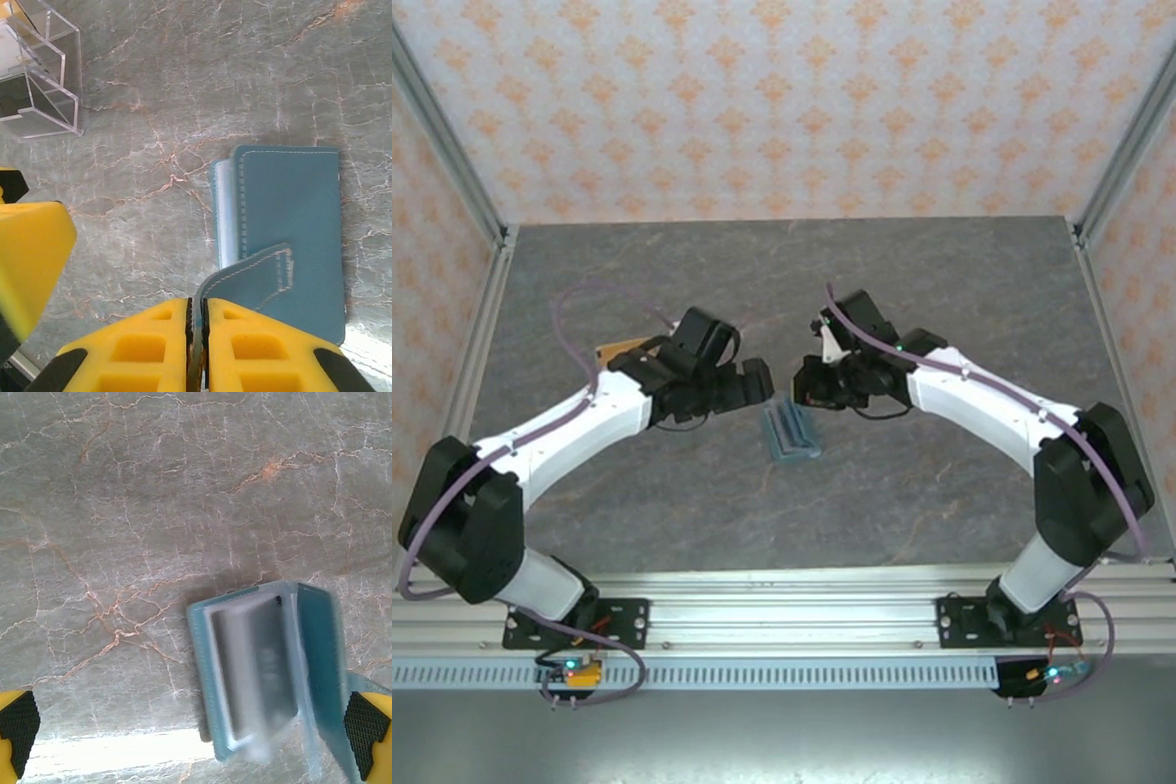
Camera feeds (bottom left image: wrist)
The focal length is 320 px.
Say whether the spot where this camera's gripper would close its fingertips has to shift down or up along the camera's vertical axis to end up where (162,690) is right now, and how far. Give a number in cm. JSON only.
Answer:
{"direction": "down", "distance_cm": 3.0}

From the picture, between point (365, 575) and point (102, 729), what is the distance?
228 mm

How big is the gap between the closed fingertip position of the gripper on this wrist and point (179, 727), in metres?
0.13

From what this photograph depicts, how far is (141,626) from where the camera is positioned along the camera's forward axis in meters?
0.20

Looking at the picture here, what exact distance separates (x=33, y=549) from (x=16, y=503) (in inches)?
1.00

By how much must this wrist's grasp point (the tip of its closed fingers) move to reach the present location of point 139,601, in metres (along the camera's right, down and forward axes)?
(-0.033, -0.026, 0.101)

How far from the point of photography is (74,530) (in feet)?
0.59

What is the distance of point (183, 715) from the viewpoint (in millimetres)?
208

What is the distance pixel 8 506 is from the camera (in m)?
0.17

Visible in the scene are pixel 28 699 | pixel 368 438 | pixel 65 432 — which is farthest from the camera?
pixel 368 438

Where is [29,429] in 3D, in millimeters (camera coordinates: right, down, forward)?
(-89, -85, 169)

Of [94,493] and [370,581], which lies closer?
[94,493]

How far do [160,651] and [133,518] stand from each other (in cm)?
8.3

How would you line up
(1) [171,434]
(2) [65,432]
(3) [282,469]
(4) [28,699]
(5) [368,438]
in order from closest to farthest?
(4) [28,699] → (2) [65,432] → (1) [171,434] → (3) [282,469] → (5) [368,438]

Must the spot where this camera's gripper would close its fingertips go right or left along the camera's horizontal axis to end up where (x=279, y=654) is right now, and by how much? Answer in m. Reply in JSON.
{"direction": "right", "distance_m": 0.060}

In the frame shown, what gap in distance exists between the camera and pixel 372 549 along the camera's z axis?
266 millimetres

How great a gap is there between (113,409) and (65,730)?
18.8 centimetres

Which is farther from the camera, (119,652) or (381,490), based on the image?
(381,490)

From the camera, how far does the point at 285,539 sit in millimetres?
233

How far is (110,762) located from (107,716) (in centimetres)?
2.9

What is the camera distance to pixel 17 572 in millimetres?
169

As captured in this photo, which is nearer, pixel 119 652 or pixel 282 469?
pixel 119 652

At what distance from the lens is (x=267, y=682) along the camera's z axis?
220 millimetres

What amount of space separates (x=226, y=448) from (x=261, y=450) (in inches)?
1.08

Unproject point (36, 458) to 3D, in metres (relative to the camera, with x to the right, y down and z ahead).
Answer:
(-0.086, -0.070, 0.170)

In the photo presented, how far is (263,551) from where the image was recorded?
226mm

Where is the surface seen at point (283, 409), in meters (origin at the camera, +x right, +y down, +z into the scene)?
(0.062, -0.127, 0.229)
